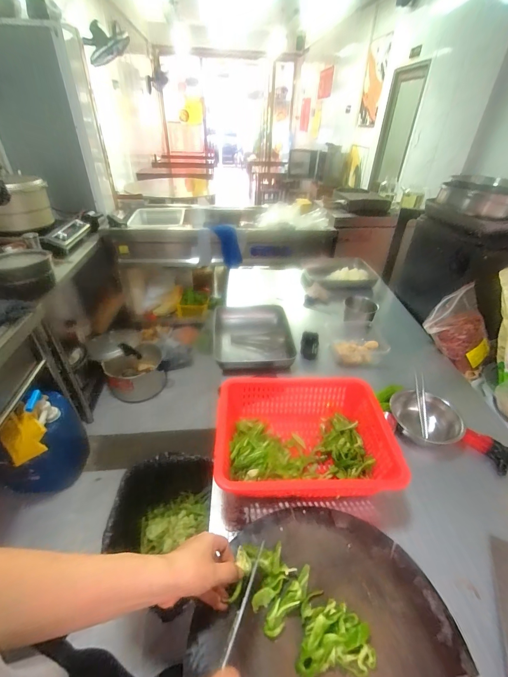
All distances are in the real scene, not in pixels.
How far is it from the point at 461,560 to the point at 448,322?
2.004ft

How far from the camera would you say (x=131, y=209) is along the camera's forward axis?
2288 mm

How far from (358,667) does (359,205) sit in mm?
2120

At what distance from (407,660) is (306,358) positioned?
0.65 metres

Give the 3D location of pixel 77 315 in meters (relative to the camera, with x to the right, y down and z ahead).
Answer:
(-1.119, -0.149, 1.942)

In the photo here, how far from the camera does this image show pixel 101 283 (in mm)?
2042

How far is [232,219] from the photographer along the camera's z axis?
227.9cm

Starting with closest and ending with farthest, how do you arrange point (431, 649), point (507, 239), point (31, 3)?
point (431, 649) → point (507, 239) → point (31, 3)

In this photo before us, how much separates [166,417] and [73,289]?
101.7 centimetres

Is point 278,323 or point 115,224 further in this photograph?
point 115,224

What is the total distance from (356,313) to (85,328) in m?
1.73

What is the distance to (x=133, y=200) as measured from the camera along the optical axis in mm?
2340

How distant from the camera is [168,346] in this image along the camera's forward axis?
2.02 m

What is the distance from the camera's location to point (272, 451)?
1.963 feet

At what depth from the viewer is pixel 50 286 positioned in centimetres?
124.5

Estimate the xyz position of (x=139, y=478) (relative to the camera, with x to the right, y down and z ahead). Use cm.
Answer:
(-35.9, 44.0, 96.0)

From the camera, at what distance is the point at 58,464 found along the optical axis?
1375 mm

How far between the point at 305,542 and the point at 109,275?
2.04 metres

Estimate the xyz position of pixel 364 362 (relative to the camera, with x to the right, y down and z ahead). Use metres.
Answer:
(0.310, 0.068, 0.859)

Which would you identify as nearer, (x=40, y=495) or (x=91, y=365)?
(x=40, y=495)

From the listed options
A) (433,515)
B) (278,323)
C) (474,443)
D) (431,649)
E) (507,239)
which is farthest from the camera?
(278,323)

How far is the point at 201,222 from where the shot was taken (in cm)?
235.6
